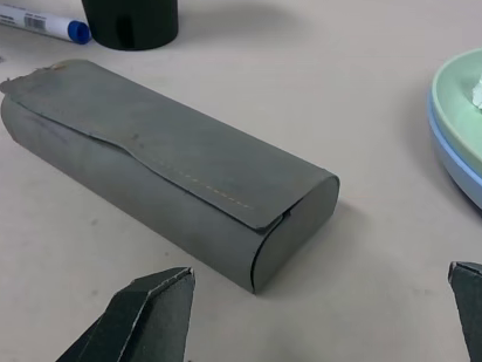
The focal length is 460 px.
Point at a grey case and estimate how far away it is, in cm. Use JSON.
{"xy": [236, 200], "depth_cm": 15.8}
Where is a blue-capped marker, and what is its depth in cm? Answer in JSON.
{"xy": [66, 28], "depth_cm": 28.8}
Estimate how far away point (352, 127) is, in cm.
24.6
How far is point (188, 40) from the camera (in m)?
0.308
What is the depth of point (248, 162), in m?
0.173
